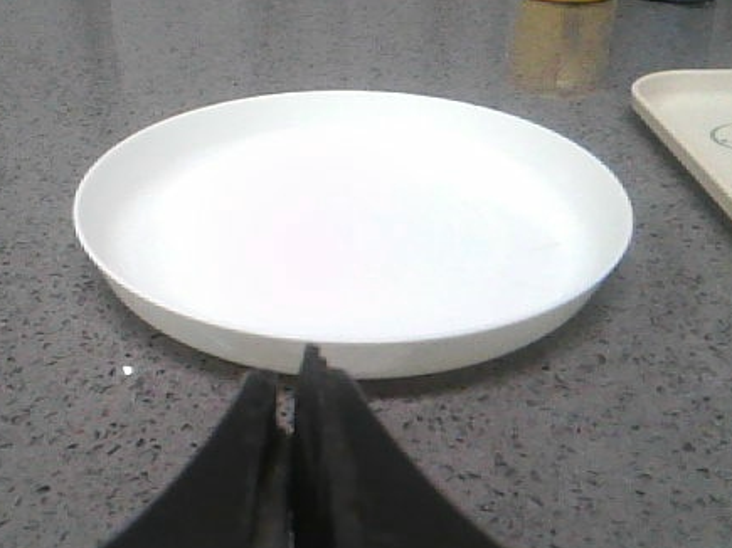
How far is pixel (x=510, y=318) from where the picture was taken? (in millimetres) Number only. 212
How far does the camera sit from pixel (x=561, y=279)? (in millimetres) Number only. 263
Measure pixel (x=79, y=405) to pixel (x=544, y=368), straight line. (in millimetres) Number only. 123
How long would a straight line from pixel (x=571, y=397) to pixel (x=510, y=318) be? (in millimetres) Number only. 27
I want to know how far pixel (x=571, y=397) is from the camera. (in millimetres) Number only. 219
What distance is pixel (x=54, y=142) from the camera at? (in millimetres) Number only. 357
Is pixel (x=61, y=495) nearer to the point the photo was taken from than pixel (x=544, y=368)? Yes or no? Yes
Let me know the depth of pixel (x=79, y=405). (in millimetres) Number only. 209
